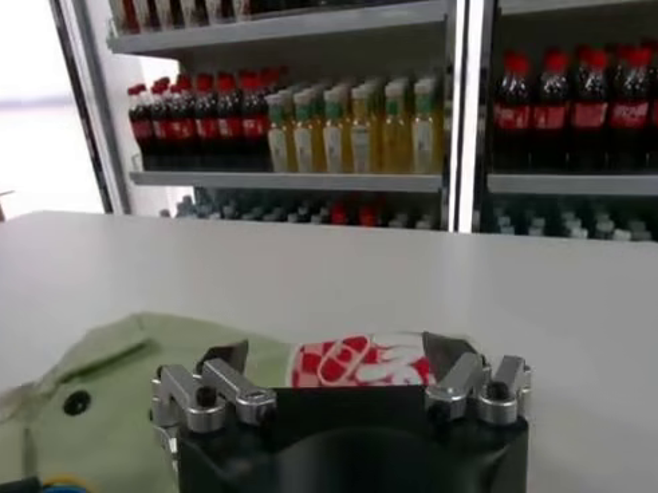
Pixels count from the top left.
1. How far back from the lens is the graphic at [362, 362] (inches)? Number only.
12
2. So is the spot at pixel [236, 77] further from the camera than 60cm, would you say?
Yes.
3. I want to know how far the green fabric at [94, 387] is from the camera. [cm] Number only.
30
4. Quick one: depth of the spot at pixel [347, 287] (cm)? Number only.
42
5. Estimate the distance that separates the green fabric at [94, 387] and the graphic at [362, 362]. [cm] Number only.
19
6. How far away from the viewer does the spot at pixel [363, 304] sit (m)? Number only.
0.39
